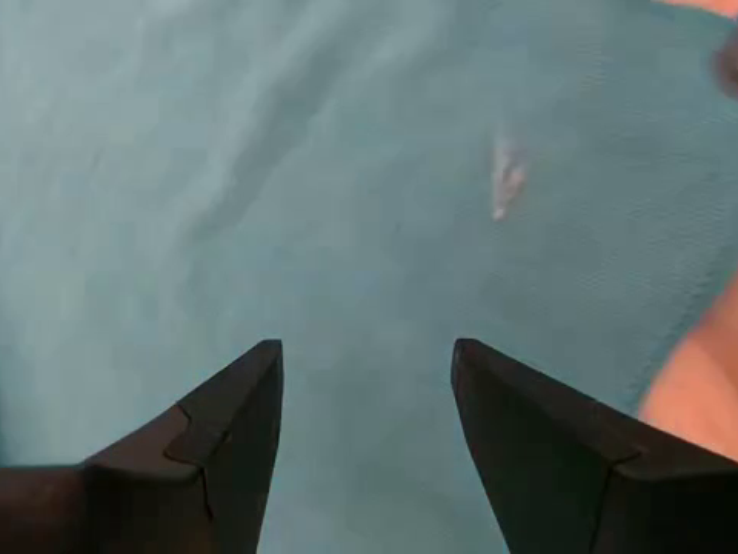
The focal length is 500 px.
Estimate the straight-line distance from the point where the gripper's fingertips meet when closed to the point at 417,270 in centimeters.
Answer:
3.9

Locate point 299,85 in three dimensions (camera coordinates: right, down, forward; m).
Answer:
(-0.022, -0.061, 0.156)

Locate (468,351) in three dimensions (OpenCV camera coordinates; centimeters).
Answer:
(1.9, 1.5, 10.1)

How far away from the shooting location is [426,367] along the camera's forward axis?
5.34 inches

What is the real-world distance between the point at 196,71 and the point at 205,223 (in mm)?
56

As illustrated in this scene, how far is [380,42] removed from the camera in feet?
0.492

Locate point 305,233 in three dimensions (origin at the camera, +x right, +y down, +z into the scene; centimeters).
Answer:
(-2.0, -1.3, 15.1)

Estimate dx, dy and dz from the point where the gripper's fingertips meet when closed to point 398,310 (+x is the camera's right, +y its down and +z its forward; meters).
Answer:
(0.007, -0.010, 0.030)

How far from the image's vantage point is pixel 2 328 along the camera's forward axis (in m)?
0.186

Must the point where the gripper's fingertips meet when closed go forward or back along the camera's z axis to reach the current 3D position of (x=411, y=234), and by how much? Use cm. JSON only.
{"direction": "forward", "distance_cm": 3.2}

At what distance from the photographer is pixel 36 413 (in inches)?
6.94

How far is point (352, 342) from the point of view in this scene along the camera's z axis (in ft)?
0.467

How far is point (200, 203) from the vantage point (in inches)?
6.46

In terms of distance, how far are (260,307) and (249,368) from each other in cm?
6.8

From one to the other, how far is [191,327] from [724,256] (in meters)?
0.147

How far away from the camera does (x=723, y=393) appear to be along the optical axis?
11.6 centimetres

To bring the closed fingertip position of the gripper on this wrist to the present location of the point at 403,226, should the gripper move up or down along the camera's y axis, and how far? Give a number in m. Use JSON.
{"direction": "up", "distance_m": 0.033}

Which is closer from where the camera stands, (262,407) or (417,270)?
(262,407)

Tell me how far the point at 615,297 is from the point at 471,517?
0.065m

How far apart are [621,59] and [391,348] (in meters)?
0.095

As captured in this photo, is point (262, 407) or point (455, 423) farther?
point (455, 423)

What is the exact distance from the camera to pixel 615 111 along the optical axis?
0.427 feet

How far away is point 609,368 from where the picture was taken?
123 millimetres

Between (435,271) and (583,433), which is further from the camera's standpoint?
(435,271)

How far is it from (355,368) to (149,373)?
74 mm
